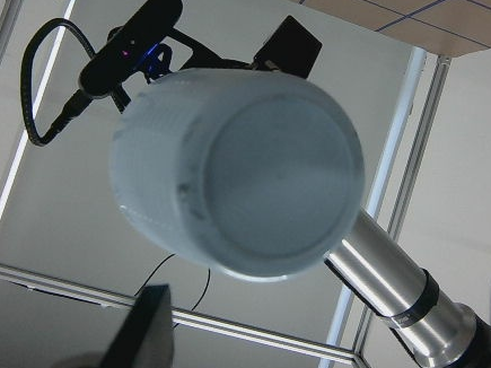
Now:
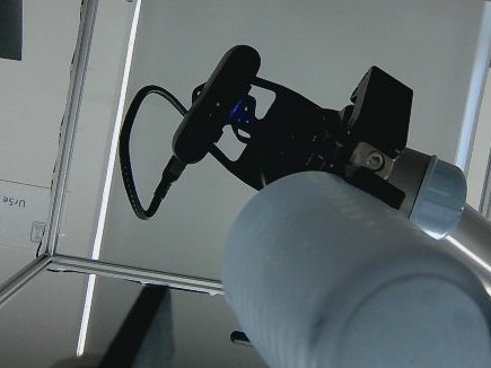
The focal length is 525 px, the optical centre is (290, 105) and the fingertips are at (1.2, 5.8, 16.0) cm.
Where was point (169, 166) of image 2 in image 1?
[72, 100]
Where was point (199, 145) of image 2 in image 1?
[106, 80]
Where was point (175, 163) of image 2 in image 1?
[79, 96]
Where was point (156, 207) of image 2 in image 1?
[52, 136]
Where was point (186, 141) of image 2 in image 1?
[94, 74]
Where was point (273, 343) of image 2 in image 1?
[146, 192]
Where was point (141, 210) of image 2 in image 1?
[37, 137]
